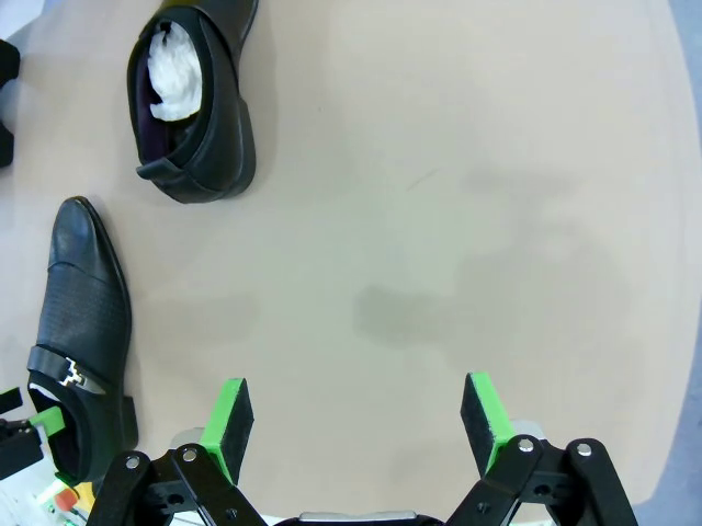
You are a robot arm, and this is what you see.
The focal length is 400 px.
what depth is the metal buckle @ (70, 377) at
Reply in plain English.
I'd say 0.274m.
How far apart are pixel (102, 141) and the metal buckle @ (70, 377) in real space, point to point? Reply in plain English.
Just about 0.221m.
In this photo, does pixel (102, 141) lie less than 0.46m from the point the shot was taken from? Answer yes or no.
yes
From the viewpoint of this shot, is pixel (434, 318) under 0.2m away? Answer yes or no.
no
